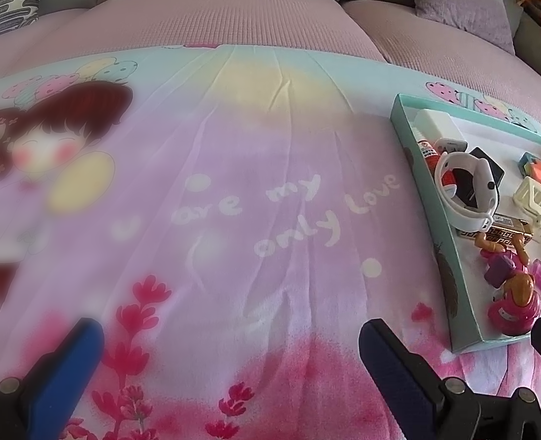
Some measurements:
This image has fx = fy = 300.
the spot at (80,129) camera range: 24.3 centimeters
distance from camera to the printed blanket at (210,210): 20.2 centimeters
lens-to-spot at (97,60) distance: 33.3 centimeters
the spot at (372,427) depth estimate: 12.9 centimeters
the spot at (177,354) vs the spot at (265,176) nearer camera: The spot at (177,354)
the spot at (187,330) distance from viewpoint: 15.3 centimeters
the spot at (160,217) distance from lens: 19.6 centimeters
